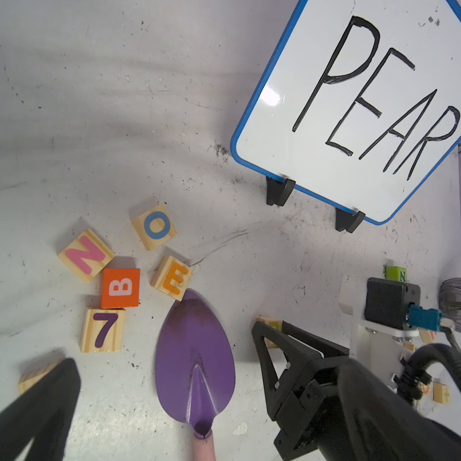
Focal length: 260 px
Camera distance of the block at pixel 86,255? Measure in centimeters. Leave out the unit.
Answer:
20.1
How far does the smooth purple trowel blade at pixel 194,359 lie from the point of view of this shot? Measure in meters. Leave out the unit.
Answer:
0.227
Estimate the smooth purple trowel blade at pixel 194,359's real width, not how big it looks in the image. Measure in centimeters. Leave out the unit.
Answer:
7.1
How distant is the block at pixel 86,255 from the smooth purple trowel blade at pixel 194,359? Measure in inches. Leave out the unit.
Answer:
4.8
